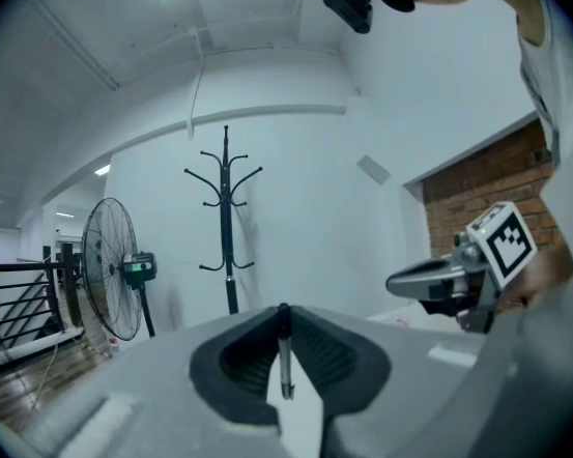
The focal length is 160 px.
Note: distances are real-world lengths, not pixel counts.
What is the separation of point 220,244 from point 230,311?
411 mm

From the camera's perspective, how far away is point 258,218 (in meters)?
0.95

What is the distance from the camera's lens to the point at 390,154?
86.5 centimetres

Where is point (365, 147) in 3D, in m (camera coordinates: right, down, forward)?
(0.528, -0.541, 0.921)

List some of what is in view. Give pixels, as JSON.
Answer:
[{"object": "thin dark pen", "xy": [284, 365]}]

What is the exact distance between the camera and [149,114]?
942mm

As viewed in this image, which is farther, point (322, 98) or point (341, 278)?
point (322, 98)

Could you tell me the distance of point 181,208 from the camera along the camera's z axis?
922mm

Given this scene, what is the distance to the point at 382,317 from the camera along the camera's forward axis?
1.843 feet

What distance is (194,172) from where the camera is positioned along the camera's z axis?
95.2cm

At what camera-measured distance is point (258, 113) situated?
1.03 meters

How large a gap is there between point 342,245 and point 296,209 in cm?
36.0

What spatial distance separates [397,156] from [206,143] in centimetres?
130.5

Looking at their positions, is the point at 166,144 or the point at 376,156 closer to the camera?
the point at 376,156

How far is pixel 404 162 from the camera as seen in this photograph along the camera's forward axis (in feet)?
2.56

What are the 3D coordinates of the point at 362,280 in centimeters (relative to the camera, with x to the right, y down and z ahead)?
(48.6, 32.8, 93.0)

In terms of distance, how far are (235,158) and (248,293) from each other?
0.81 m

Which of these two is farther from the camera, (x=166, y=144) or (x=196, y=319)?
(x=166, y=144)
